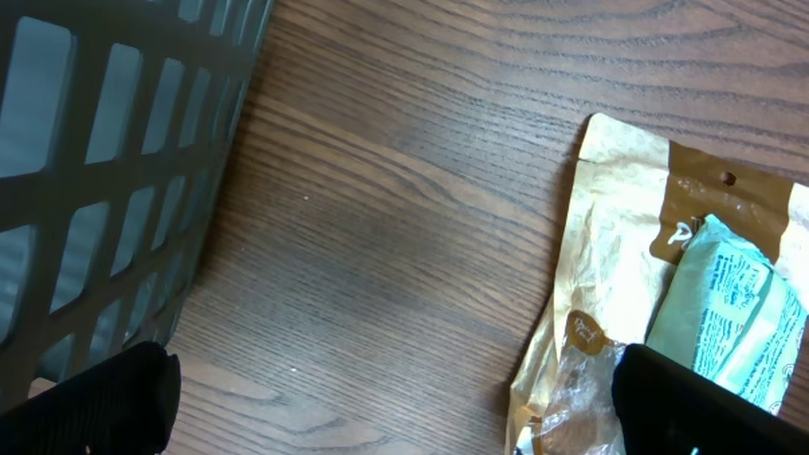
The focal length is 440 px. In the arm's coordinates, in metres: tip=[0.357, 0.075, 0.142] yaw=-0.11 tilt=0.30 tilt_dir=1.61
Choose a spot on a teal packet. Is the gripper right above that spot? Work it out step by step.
Teal packet: at (730, 321)
Spot straight below the gripper: (391, 231)
Error right in the picture ≈ 0.154 m
Error up in the picture ≈ -0.028 m
Picture right, in the arm's axes = (cos(yaw), sin(yaw)) = (cos(-0.11), sin(-0.11)) = (0.994, -0.110)
Picture up, in the arm's axes = (-sin(yaw), cos(yaw)) = (0.110, 0.994)
Move = error right × picture right + error up × picture up = 0.154 × (0.994, -0.110) + (-0.028) × (0.110, 0.994) = (0.150, -0.045) m
Target = tip + move = (0.357, 0.075) + (0.150, -0.045) = (0.507, 0.030) m
Length of the move = √(0.150² + (-0.045)²) = 0.157 m
Lined up (within 0.02 m)? 0.157 ≥ 0.02, so no
